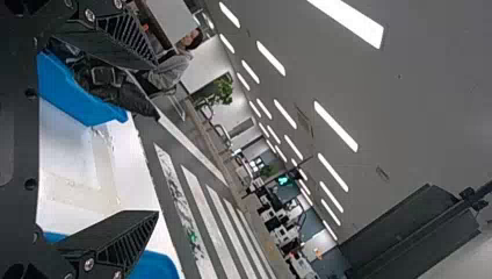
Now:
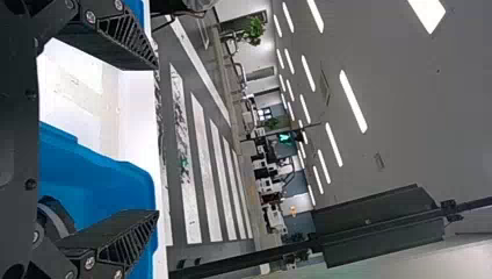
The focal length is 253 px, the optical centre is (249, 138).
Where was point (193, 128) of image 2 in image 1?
[192, 199]
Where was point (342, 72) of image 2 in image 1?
[316, 103]
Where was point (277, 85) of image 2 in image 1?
[260, 133]
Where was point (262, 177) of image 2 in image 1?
[275, 227]
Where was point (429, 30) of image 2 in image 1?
[377, 46]
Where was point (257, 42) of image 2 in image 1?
[229, 101]
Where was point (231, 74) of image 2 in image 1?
[214, 137]
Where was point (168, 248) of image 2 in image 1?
out of view
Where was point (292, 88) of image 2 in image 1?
[275, 132]
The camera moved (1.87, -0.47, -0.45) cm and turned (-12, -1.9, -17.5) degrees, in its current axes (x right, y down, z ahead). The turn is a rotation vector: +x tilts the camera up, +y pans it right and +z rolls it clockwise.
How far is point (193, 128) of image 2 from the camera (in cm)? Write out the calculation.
Match in image 1: (192, 199)
Lens distortion: small
Corrected for the turn = (192, 199) rotated by (12, 1.9, 17.5) degrees = (194, 127)
Parallax in x = 194 - 193 = 1 px, too small to triangulate
Depth by eye ~ 358.1 cm
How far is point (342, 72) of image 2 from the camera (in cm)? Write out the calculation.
Match in image 1: (316, 103)
Lens distortion: small
Corrected for the turn = (316, 103) rotated by (12, 1.9, 17.5) degrees = (344, 72)
Parallax in x = 344 - 342 = 2 px, too small to triangulate
Depth by eye ~ 479.0 cm
